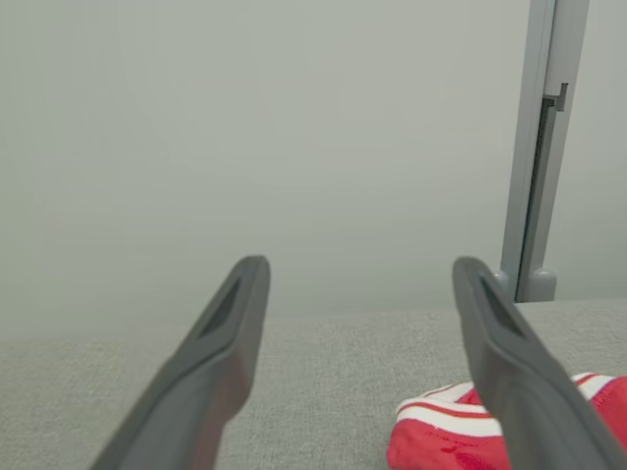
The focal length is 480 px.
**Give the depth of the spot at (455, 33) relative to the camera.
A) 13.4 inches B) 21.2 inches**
B

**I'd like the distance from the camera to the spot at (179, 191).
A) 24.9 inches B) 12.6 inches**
A

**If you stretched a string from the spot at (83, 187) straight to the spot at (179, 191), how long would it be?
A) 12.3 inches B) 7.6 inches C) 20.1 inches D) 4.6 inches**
D

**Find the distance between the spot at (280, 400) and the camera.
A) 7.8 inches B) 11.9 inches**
B

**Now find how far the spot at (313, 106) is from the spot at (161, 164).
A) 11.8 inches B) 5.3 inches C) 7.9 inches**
C

